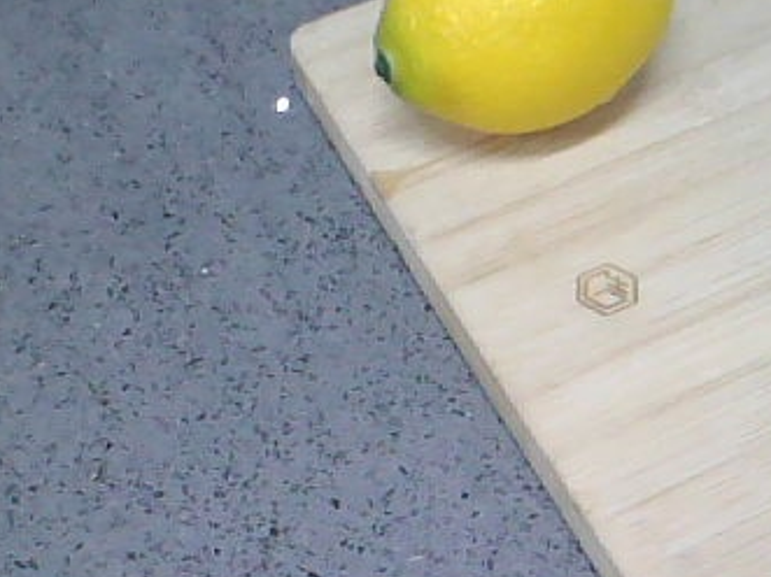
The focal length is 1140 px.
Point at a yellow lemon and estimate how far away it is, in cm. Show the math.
Position in the image: (508, 36)
Edges: (376, 34), (662, 34)
Size in pixels = 662 - 376 = 286 px
Actual size ≈ 7.8 cm
Depth = focal length * actual size / size in pixels = 1140 * 7.8 / 286 = 31.1 cm
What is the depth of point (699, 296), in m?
0.306
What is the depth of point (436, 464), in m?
0.304
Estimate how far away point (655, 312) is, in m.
0.303
